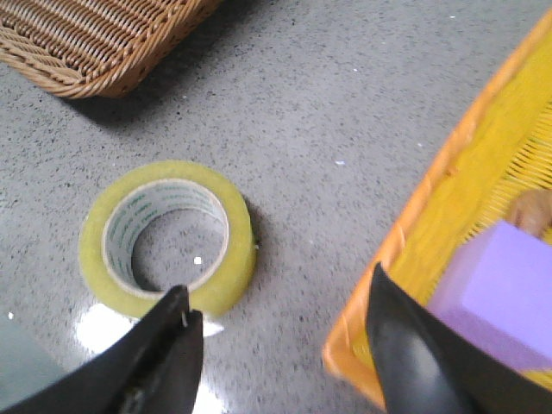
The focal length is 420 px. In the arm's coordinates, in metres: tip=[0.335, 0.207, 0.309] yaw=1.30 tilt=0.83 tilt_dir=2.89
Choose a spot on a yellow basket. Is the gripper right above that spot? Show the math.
Yellow basket: pixel (495, 155)
Going straight down, the gripper lands at: (289, 372)
Offset right in the image ~ 0.154 m
Offset up in the image ~ 0.142 m
Image right, in the arm's axes = (cos(yaw), sin(yaw)) = (cos(1.30), sin(1.30)) = (0.267, 0.964)
Image up, in the arm's axes = (-sin(yaw), cos(yaw)) = (-0.964, 0.267)
Move = offset right * image right + offset up * image up = 0.154 * (0.267, 0.964) + 0.142 * (-0.964, 0.267) = (-0.096, 0.186) m
New position = tip + move = (0.335, 0.207) + (-0.096, 0.186) = (0.239, 0.393) m
Distance to move = sqrt((-0.096)**2 + 0.186**2) = 0.209 m
Lined up (within 0.02 m)? 0.209 >= 0.02, so no
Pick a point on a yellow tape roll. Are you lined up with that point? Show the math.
Yellow tape roll: pixel (156, 189)
Going straight down, the gripper lands at: (289, 372)
Offset right in the image ~ -0.089 m
Offset up in the image ~ 0.115 m
Image right, in the arm's axes = (cos(yaw), sin(yaw)) = (cos(1.30), sin(1.30)) = (0.267, 0.964)
Image up, in the arm's axes = (-sin(yaw), cos(yaw)) = (-0.964, 0.267)
Move = offset right * image right + offset up * image up = -0.089 * (0.267, 0.964) + 0.115 * (-0.964, 0.267) = (-0.135, -0.055) m
New position = tip + move = (0.335, 0.207) + (-0.135, -0.055) = (0.200, 0.152) m
Distance to move = sqrt((-0.135)**2 + (-0.055)**2) = 0.146 m
Lined up (within 0.02 m)? 0.146 >= 0.02, so no
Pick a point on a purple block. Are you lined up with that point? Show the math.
Purple block: pixel (493, 293)
Going straight down, the gripper lands at: (289, 372)
Offset right in the image ~ 0.109 m
Offset up in the image ~ 0.032 m
Image right, in the arm's axes = (cos(yaw), sin(yaw)) = (cos(1.30), sin(1.30)) = (0.267, 0.964)
Image up, in the arm's axes = (-sin(yaw), cos(yaw)) = (-0.964, 0.267)
Move = offset right * image right + offset up * image up = 0.109 * (0.267, 0.964) + 0.032 * (-0.964, 0.267) = (-0.002, 0.114) m
New position = tip + move = (0.335, 0.207) + (-0.002, 0.114) = (0.333, 0.321) m
Distance to move = sqrt((-0.002)**2 + 0.114**2) = 0.114 m
Lined up (within 0.02 m)? 0.114 >= 0.02, so no
